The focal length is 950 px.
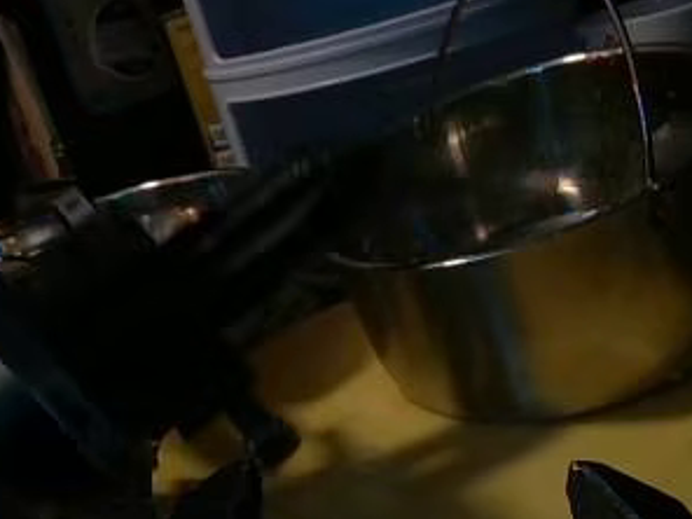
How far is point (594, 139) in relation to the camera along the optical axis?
0.352 m

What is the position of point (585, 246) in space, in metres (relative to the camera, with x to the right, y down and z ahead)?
(0.063, -0.003, 0.249)

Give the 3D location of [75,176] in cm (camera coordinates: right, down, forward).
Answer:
(-22.4, -6.8, 79.3)

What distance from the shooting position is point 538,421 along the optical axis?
0.288m

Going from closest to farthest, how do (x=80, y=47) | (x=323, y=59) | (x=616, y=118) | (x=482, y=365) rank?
1. (x=482, y=365)
2. (x=616, y=118)
3. (x=323, y=59)
4. (x=80, y=47)

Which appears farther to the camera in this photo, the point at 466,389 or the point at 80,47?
the point at 80,47

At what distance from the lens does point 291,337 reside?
389mm

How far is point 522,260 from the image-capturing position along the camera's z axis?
0.824ft

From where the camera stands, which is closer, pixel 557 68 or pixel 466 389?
pixel 466 389

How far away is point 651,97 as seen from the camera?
0.332m

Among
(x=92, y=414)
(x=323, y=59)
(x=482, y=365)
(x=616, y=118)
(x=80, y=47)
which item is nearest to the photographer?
(x=92, y=414)

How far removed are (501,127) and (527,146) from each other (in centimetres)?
1.2

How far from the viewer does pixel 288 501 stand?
291 millimetres

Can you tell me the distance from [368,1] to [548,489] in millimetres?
334

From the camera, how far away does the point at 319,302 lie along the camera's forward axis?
41.7 cm

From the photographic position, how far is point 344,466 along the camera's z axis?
11.99 inches

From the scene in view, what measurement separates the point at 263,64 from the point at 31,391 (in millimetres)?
346

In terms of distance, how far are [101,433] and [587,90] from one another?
21.8cm

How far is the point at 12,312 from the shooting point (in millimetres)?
213

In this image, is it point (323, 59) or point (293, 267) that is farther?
point (323, 59)

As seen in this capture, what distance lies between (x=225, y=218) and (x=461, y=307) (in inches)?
2.74

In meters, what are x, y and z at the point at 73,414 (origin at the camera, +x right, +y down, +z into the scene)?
(-0.066, 0.037, 0.226)

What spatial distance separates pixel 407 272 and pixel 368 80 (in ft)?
0.881
